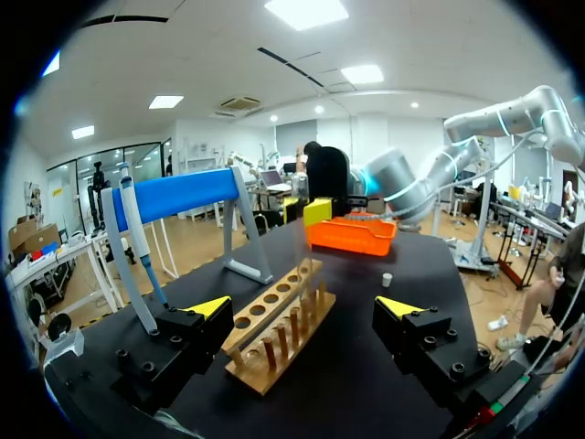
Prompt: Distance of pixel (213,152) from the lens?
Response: 4391 millimeters

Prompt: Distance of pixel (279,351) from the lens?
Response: 241 millimeters

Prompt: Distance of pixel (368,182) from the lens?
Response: 420 millimeters

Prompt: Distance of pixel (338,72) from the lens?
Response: 2338 millimeters

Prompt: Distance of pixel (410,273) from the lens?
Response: 440 millimeters

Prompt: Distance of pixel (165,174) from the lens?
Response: 4431 millimeters

